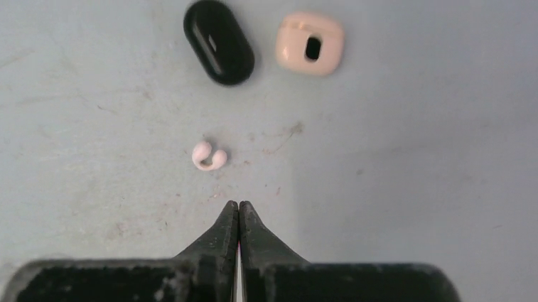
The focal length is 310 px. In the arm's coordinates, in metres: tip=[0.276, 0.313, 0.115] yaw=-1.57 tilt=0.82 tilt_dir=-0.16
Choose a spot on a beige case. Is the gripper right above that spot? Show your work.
Beige case: pixel (304, 25)
Going straight down, the gripper lands at: (217, 182)
Error right in the picture ≈ 0.064 m
Error up in the picture ≈ 0.120 m
Picture right, in the arm's axes = (cos(yaw), sin(yaw)) = (cos(-1.57), sin(-1.57)) = (0.001, -1.000)
Picture up, in the arm's axes = (-sin(yaw), cos(yaw)) = (1.000, 0.001)
Move = error right × picture right + error up × picture up = 0.064 × (0.001, -1.000) + 0.120 × (1.000, 0.001) = (0.120, -0.064) m
New position = tip + move = (0.276, 0.313) + (0.120, -0.064) = (0.396, 0.249) m
Length of the move = √(0.120² + (-0.064)²) = 0.136 m
Lined up (within 0.02 m)? 0.136 ≥ 0.02, so no
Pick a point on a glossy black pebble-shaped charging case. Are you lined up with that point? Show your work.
Glossy black pebble-shaped charging case: pixel (217, 38)
Going straight down, the gripper lands at: (217, 182)
Error right in the picture ≈ -0.001 m
Error up in the picture ≈ 0.107 m
Picture right, in the arm's axes = (cos(yaw), sin(yaw)) = (cos(-1.57), sin(-1.57)) = (0.001, -1.000)
Picture up, in the arm's axes = (-sin(yaw), cos(yaw)) = (1.000, 0.001)
Move = error right × picture right + error up × picture up = -0.001 × (0.001, -1.000) + 0.107 × (1.000, 0.001) = (0.107, 0.001) m
New position = tip + move = (0.276, 0.313) + (0.107, 0.001) = (0.383, 0.314) m
Length of the move = √(0.107² + 0.001²) = 0.107 m
Lined up (within 0.02 m)? 0.107 ≥ 0.02, so no
